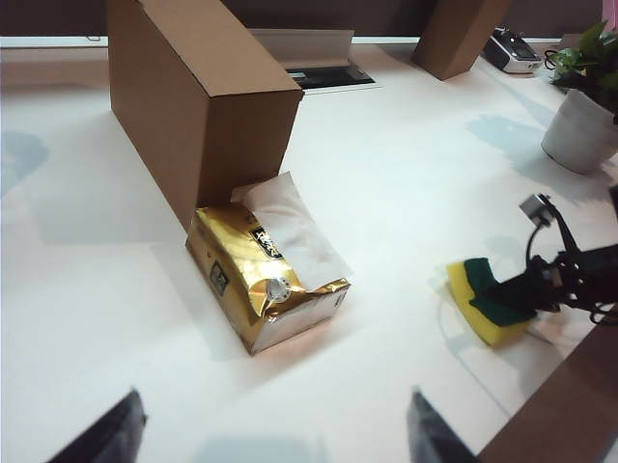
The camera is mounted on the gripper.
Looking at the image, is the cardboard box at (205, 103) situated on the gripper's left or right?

That's left.

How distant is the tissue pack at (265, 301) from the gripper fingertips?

Something like 0.273 m.

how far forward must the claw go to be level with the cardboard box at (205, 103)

Roughly 0.284 m ahead of the tips.

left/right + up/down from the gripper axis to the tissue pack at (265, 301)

The gripper should go 0.037 m to the left and 0.148 m down.

